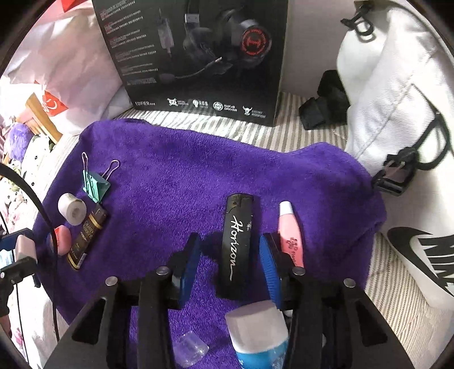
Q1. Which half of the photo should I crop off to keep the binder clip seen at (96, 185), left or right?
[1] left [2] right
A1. [2]

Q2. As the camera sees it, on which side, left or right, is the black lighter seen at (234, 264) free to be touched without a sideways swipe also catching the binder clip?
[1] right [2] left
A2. [1]

